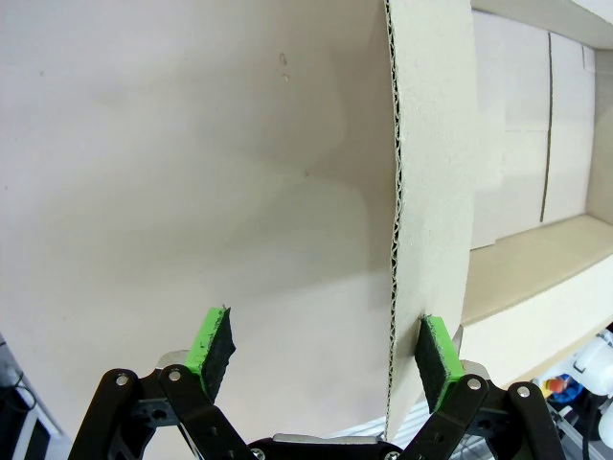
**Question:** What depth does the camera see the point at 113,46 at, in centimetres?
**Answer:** 20.1 centimetres

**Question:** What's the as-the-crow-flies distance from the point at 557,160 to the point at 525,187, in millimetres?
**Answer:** 70 millimetres

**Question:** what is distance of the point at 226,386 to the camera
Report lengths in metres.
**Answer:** 0.333 metres

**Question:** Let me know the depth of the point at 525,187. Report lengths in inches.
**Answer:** 13.4 inches

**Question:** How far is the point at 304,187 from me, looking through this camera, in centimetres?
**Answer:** 28.0 centimetres

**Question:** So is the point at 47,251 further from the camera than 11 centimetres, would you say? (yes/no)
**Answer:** yes

